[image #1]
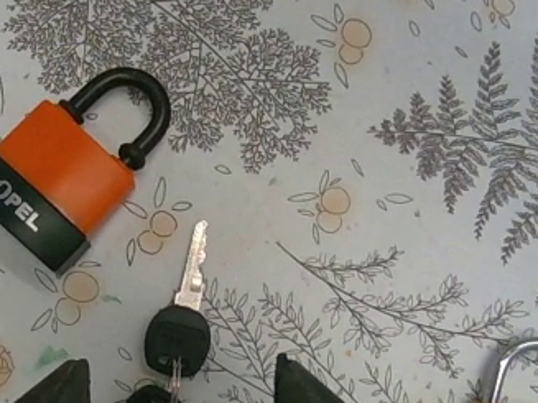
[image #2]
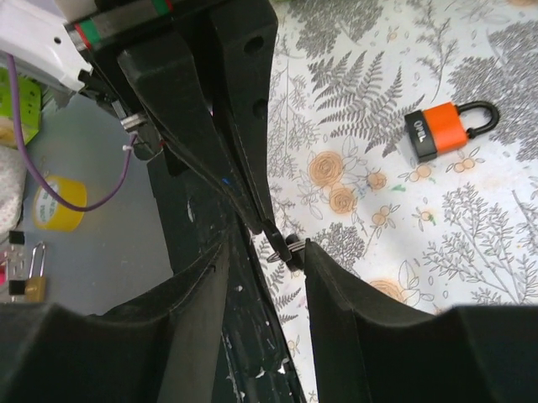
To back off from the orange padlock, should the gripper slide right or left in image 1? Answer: Right.
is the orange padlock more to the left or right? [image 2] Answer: Right.
